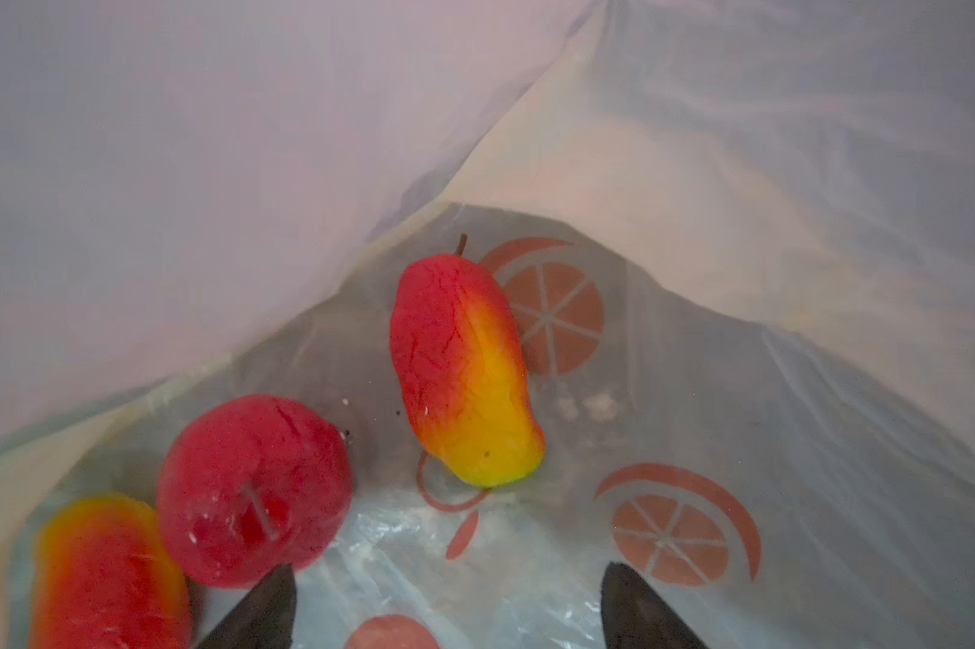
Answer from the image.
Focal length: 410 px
Prompt: Quick check: width of the long red-yellow fruit @ <463, 378> in millimeters? No need to be exact.
Response: 45

Prompt: Checking: how far is the round red bumpy toy fruit @ <249, 489> from the long red-yellow fruit @ <463, 378> in millimeters? No need to be exact.
Response: 79

Prompt: From this vantage point, how far off is the round red bumpy toy fruit @ <249, 489> in millimeters? No need to be exact.
Response: 134

Prompt: What's the range from the camera to the long red-yellow fruit @ <463, 378> in millimeters? No need to be exact.
Response: 137

